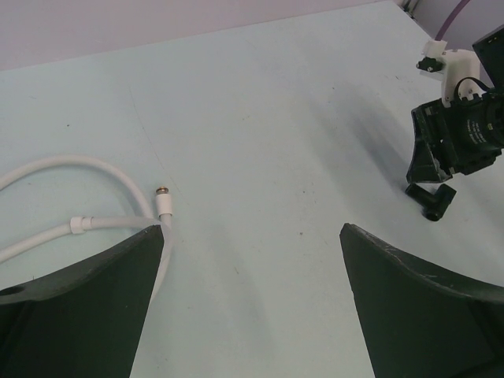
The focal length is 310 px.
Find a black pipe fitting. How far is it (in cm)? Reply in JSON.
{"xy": [436, 202], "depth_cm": 46.2}
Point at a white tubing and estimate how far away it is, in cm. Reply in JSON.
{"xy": [58, 161], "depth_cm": 43.9}
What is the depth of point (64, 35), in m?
0.515
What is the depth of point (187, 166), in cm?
46.5
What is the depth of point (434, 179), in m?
0.412
